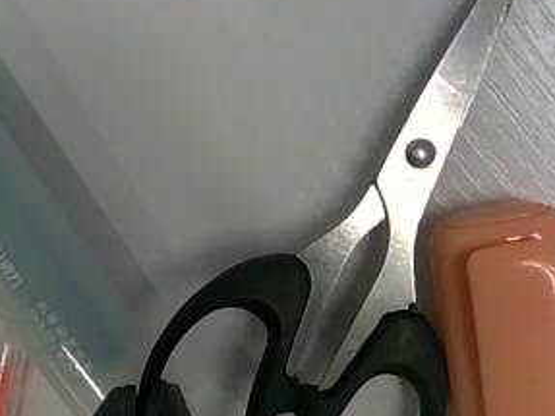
Input: Is the spot at pixel 436,279 in excess of 300 millimeters from the lens?
Output: no
Input: how far away is the spot at pixel 381,275 from the camera in this shot
Give it in millimetres.
Output: roughly 142 millimeters
Input: what is distance of the spot at pixel 358,355 to the camera
Give it in millimetres.
Output: roughly 143 millimeters
Input: Estimate the distance from the camera to the spot at pixel 540,347. Give it in millimetres.
Output: roughly 136 millimeters
Input: Camera distance of the spot at pixel 389,144 in millimetres?
Output: roughly 145 millimeters
Input: Tell me how far into the scene the spot at pixel 370,124 sits, measured from the camera. Give it in millimetres.
Output: roughly 145 millimeters
